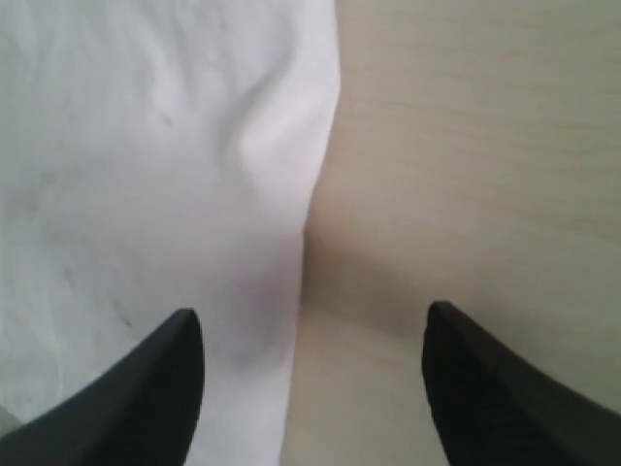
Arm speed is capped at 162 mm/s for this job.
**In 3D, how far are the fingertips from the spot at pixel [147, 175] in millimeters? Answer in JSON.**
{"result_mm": 107}

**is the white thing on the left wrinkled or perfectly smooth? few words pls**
a bit wrinkled

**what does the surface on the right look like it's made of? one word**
wood

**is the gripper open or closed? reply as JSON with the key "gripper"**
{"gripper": "open"}

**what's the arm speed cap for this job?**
The arm speed is capped at 162 mm/s.

